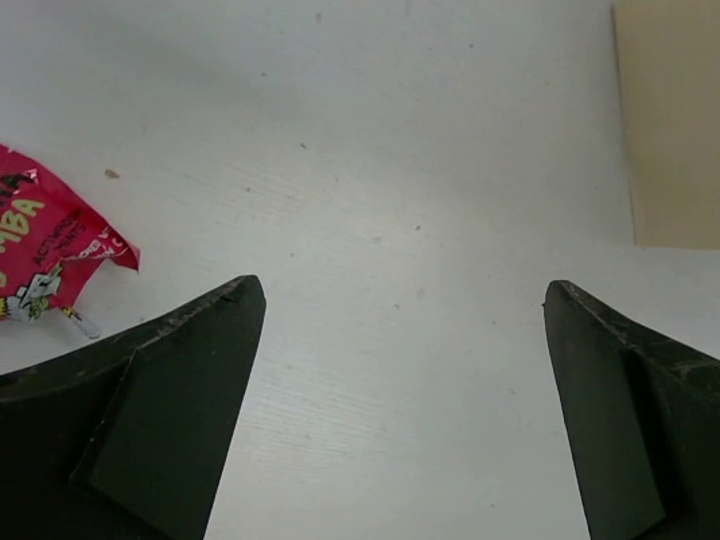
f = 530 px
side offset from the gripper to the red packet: Left 164 mm.
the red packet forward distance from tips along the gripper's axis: 68 mm.
